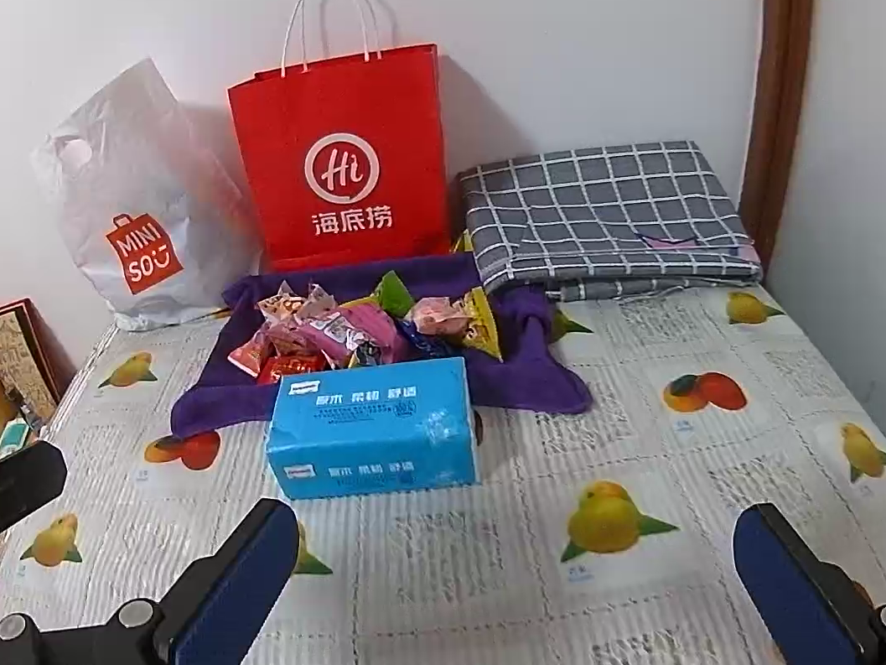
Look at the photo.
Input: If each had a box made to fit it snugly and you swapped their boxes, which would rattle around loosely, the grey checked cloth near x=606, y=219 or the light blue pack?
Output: The light blue pack
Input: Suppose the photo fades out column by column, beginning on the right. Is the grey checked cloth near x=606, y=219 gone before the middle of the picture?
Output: Yes
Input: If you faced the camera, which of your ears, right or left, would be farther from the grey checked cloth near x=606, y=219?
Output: Right
